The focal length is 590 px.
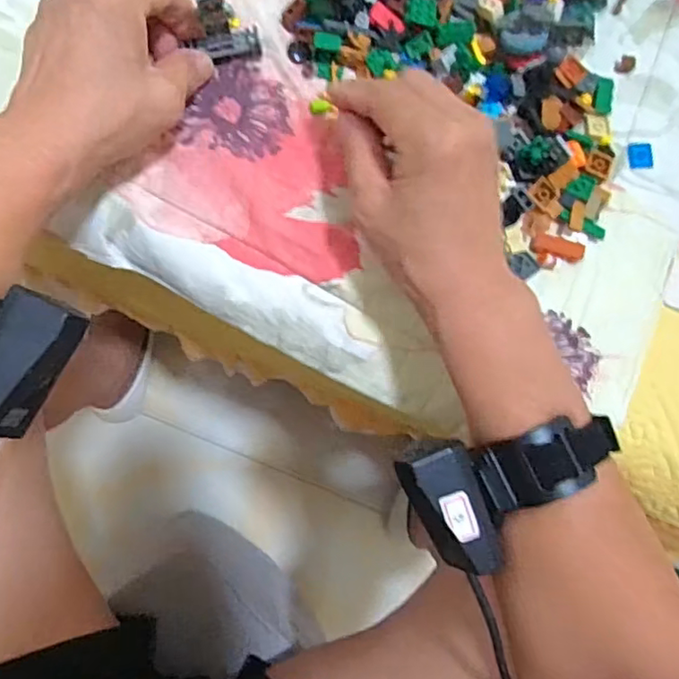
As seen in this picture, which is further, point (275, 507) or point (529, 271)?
point (275, 507)

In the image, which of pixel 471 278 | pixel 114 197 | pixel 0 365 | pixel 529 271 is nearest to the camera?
pixel 0 365

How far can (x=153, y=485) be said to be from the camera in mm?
766

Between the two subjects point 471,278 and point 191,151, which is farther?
point 191,151

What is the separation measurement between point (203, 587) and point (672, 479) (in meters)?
0.393

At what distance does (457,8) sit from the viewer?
1.269 ft

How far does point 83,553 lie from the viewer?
2.331ft

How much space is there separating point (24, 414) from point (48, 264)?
26.5 centimetres

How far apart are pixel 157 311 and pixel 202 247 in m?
0.193

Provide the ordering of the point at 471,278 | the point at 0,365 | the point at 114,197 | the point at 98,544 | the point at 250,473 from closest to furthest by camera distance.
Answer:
the point at 0,365 → the point at 471,278 → the point at 114,197 → the point at 98,544 → the point at 250,473

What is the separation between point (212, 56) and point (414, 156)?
0.506ft

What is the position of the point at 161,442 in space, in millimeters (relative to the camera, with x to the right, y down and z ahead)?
(-241, 140, 780)

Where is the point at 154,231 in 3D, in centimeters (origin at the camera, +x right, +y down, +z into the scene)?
(-11.0, -6.3, 34.7)

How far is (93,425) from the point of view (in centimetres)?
75.1

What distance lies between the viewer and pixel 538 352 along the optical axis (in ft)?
1.002

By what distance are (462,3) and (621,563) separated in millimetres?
337

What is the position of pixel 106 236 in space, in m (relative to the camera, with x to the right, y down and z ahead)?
(-0.140, -0.061, 0.349)

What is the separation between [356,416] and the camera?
0.538m

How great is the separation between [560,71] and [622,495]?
26.3 cm

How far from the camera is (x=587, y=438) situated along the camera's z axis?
0.306 metres

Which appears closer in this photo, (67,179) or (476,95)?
(67,179)

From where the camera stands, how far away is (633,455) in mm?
398

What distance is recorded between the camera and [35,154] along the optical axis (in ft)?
0.874
